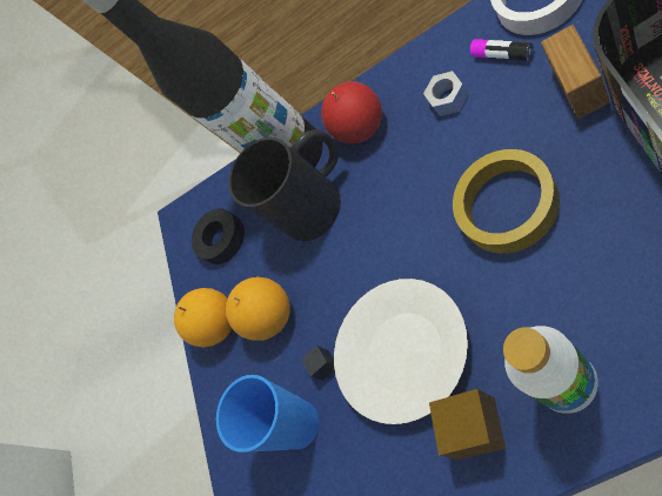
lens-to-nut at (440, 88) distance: 73 cm.
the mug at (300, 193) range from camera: 70 cm.
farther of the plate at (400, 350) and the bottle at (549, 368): The plate.
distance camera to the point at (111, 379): 210 cm.
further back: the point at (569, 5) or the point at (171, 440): The point at (171, 440).
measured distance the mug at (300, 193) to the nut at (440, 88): 19 cm.
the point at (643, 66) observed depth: 62 cm.
